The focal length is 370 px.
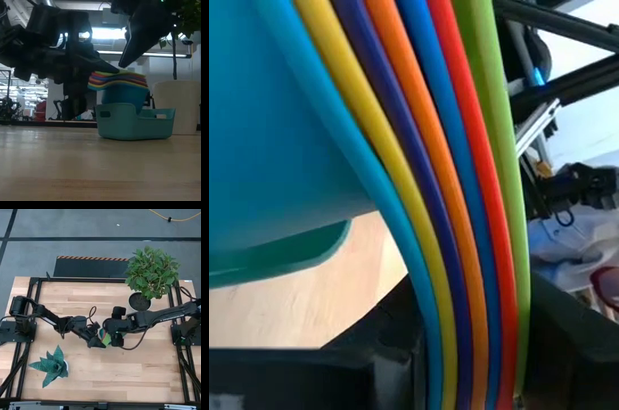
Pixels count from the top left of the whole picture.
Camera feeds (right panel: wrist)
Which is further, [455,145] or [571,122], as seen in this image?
[571,122]

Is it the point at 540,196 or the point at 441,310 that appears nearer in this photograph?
the point at 441,310

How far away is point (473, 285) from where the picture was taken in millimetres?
84

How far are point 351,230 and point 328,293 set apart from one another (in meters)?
0.043

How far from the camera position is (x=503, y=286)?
85mm

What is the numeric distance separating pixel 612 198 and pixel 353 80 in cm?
70.6

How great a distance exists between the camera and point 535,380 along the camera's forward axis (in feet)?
0.250

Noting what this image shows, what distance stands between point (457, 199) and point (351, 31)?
0.037 meters

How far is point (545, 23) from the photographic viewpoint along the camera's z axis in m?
0.455

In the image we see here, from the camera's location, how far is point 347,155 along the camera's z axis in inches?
2.77

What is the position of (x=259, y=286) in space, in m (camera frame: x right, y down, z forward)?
(-0.067, 0.036, 0.163)

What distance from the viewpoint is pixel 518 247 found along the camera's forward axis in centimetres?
8.4

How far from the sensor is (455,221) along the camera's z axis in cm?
7.8

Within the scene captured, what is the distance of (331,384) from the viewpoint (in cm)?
3.6

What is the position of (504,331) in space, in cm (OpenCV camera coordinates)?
(2.2, 3.1, 8.7)

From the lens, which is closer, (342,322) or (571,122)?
(342,322)

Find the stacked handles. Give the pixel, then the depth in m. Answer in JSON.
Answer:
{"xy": [453, 205], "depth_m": 0.077}

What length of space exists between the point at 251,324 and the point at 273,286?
0.063 feet
